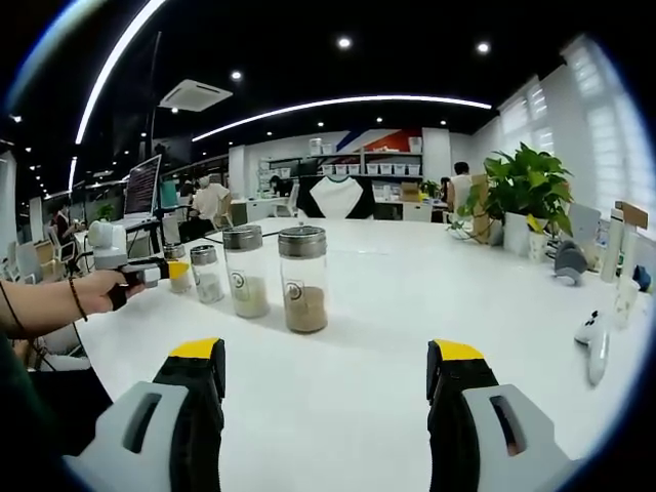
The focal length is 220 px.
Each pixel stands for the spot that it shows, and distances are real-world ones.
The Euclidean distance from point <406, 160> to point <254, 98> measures 3.55 metres.
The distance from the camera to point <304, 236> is 0.22 metres.
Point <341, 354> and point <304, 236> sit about 0.13 metres from each other.
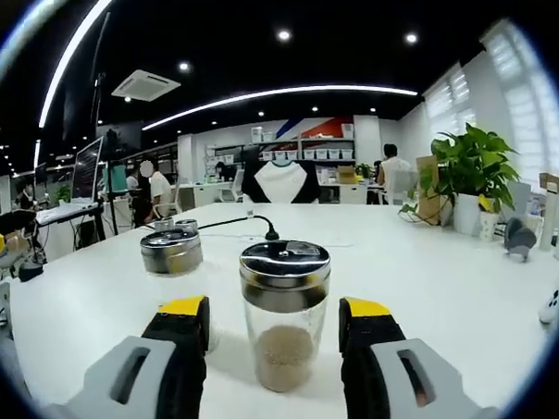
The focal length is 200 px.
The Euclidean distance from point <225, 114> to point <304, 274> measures 5.69 metres.
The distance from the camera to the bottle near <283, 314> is 0.09 metres.
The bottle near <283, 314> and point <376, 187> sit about 2.83 metres from each other.
